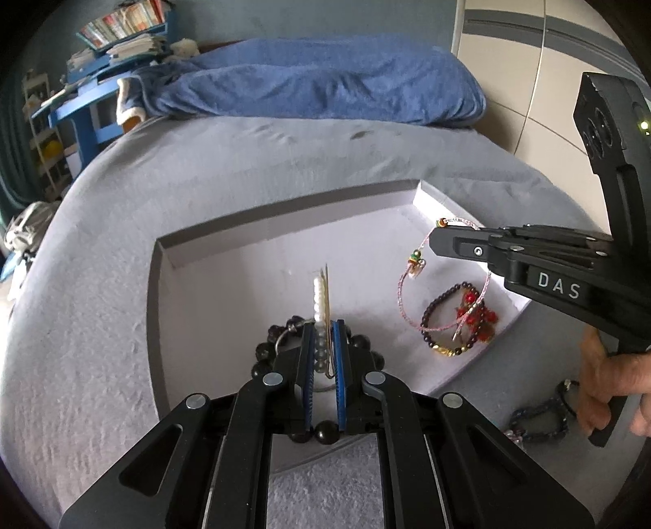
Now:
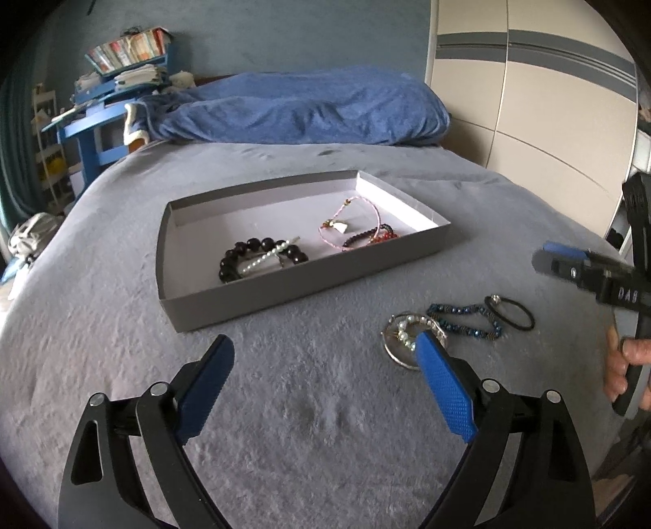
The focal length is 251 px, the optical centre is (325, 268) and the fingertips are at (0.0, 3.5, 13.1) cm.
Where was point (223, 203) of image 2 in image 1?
[239, 232]
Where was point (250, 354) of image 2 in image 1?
[321, 514]
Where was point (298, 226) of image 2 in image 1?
[352, 278]
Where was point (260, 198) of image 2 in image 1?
[291, 222]
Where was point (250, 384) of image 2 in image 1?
out of view
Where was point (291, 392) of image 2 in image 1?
out of view
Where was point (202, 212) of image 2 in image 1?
[208, 247]
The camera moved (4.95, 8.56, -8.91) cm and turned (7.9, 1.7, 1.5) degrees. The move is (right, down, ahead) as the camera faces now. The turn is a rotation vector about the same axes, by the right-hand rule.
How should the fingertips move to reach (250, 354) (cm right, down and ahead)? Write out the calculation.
In image 1: (321, 514)
Lens distortion: too large to triangulate
Depth by eye ≈ 15.6 cm
Right of the camera ≈ -5.1 cm
Down from the camera ≈ 5.7 cm
From the fingertips = (right, down, depth) - fingertips = (-5.1, 5.7, 15.6) - (0.0, 3.5, 13.1) = (-5.1, 2.2, 2.5) cm
Between the fingers? no
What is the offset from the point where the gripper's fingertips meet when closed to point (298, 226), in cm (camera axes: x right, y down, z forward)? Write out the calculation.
In image 1: (352, 278)
Lens distortion: small
With the camera's turn undone = (352, 278) rotated by (-7.9, -1.7, -1.5) degrees = (346, 312)
Parallax in y = 312 - 226 = 86 px
Pixels from centre = 312 - 268 = 44 px
Depth = (focal length × move down - pixels from centre × move ahead) / parallax = (251 × 8.56 - 44 × (-8.91)) / 86 = (2148.56 - (-392.04)) / 86 = 2540.6 / 86 = 29.5 cm
Right of the camera = (x - centre x) × depth / focal length = (298 - 325) × 29.5 / 251 = -3.2 cm
Down from the camera = (y - centre y) × depth / focal length = (226 - 268) × 29.5 / 251 = -4.9 cm
From the fingertips = (right, down, depth) - fingertips = (-3.2, -4.9, 29.5) - (0.0, 3.5, 13.1) = (-3.2, -8.4, 16.4) cm
Between the fingers? no
